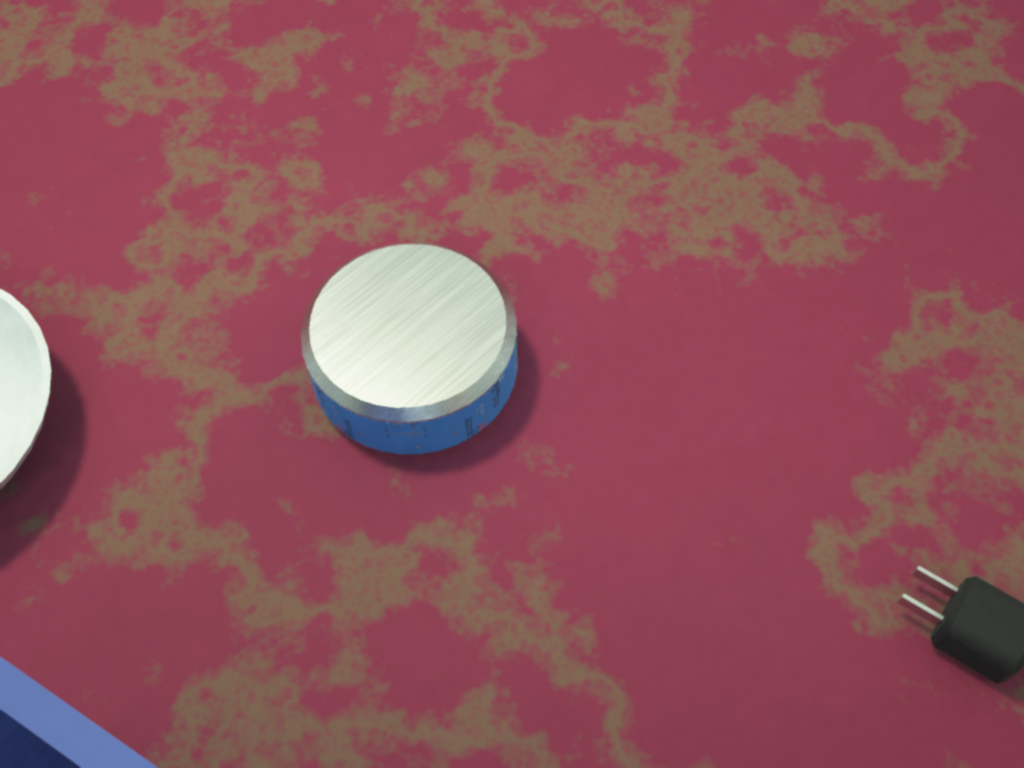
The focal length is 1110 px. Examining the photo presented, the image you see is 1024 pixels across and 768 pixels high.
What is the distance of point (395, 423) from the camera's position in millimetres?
417

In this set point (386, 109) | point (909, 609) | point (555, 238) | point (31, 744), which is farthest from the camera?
point (386, 109)

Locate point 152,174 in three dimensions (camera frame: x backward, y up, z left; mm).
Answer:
(-522, 98, 169)

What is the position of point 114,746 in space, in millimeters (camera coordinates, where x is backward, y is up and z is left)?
(-220, -72, 79)

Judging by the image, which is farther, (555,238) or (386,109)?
(386,109)

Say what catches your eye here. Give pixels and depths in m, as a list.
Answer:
- can [411,348]: 0.428 m

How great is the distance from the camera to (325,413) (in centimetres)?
44.6

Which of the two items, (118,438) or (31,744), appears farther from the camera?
(118,438)

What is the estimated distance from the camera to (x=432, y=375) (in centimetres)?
42.2

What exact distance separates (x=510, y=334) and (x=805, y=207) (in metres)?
0.165

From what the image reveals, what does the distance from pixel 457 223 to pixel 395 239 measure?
29 mm

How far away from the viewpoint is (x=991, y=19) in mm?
568

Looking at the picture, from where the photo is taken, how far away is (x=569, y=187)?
51.4 cm

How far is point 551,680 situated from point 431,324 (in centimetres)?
14.2

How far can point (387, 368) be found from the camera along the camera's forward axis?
0.423 metres

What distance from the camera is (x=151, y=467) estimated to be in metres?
0.442

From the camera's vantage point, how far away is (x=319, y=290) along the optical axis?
445 mm

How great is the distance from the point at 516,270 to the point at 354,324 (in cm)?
8.9
